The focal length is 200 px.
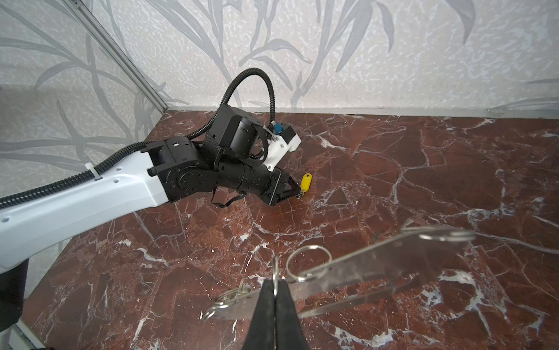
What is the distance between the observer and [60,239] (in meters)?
0.215

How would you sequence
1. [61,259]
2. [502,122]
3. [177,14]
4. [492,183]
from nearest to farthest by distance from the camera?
[492,183] < [502,122] < [177,14] < [61,259]

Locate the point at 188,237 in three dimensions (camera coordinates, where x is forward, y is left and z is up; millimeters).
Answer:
(482, 204, -139)

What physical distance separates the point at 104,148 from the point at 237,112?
690 millimetres

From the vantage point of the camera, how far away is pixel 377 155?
0.451 m

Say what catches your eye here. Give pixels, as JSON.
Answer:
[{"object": "flat silvery-grey metal keyring", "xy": [300, 194]}]

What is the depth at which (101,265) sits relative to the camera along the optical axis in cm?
51.2

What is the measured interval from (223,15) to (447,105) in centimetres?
58.4

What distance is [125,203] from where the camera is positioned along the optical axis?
23.8 cm

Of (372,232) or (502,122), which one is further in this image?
(502,122)

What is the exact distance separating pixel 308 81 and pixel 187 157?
16.60 inches

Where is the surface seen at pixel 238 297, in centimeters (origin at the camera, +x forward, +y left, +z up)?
(36.9, 6.4, -21.2)

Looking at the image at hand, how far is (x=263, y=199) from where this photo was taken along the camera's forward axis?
385mm

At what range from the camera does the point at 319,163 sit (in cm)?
48.3

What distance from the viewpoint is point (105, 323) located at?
43.0cm

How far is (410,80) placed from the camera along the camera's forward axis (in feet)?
1.517

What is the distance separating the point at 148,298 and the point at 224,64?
606mm

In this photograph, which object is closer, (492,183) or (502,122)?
(492,183)
